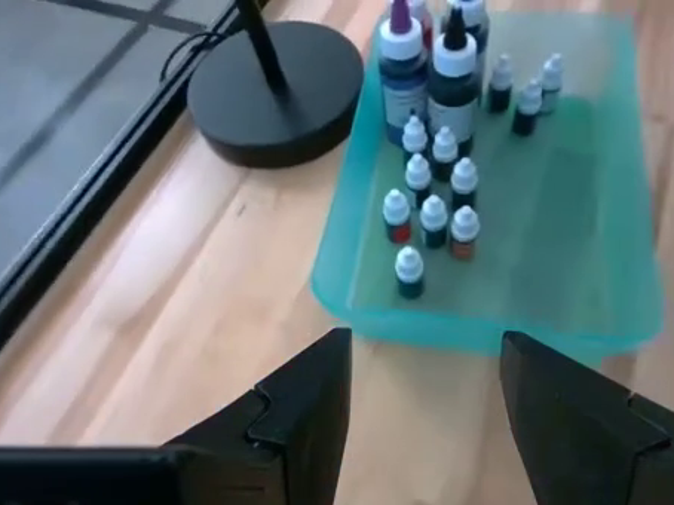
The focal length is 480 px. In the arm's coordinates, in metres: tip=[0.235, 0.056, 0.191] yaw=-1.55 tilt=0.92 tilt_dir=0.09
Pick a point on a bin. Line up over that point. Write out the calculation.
Bin: at (575, 208)
Spot straight below the gripper: (440, 489)
Offset right in the picture ~ 0.109 m
Offset up in the picture ~ 0.187 m
Picture right, in the arm's axes = (cos(yaw), sin(yaw)) = (cos(-1.55), sin(-1.55)) = (0.021, -1.000)
Picture up, in the arm's axes = (-sin(yaw), cos(yaw)) = (1.000, 0.021)
Move = offset right * picture right + offset up * picture up = 0.109 * (0.021, -1.000) + 0.187 * (1.000, 0.021) = (0.189, -0.105) m
Target = tip + move = (0.235, 0.056) + (0.189, -0.105) = (0.424, -0.049) m
Distance to move = sqrt(0.189**2 + (-0.105)**2) = 0.216 m
Lined up before moving (within 0.02 m)? 0.216 >= 0.02, so no
